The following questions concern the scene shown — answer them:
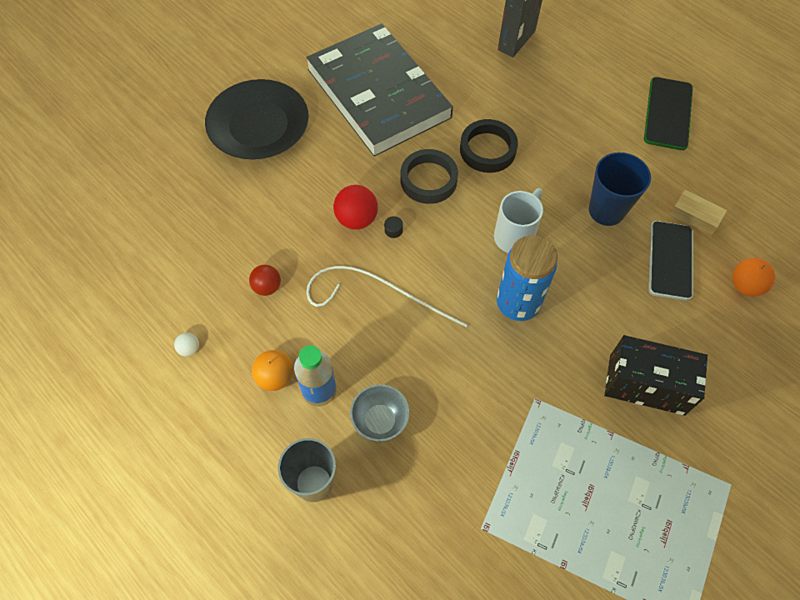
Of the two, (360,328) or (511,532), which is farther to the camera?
(360,328)

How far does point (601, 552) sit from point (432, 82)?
0.842 meters

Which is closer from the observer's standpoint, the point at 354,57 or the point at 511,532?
the point at 511,532

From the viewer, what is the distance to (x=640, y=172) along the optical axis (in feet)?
3.872

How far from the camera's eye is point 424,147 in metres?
1.309

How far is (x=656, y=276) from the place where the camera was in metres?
1.182

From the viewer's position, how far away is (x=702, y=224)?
121.6 centimetres

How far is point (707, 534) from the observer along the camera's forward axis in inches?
39.63

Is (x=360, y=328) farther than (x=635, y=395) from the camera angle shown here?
Yes

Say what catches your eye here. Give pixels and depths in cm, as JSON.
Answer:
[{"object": "bottle", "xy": [315, 376], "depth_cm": 99.7}, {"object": "ball", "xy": [355, 207], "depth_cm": 116.9}]

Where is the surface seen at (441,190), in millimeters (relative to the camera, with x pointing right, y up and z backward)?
(70, 185, -1237)

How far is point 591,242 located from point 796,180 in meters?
0.396

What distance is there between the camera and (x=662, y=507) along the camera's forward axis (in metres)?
1.023

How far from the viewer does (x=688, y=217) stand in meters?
1.223

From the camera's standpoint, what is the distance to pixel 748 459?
3.460ft

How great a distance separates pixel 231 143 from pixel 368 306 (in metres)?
0.403

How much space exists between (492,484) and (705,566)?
0.991 feet

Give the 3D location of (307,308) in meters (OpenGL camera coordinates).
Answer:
(-0.146, -0.014, -1.161)
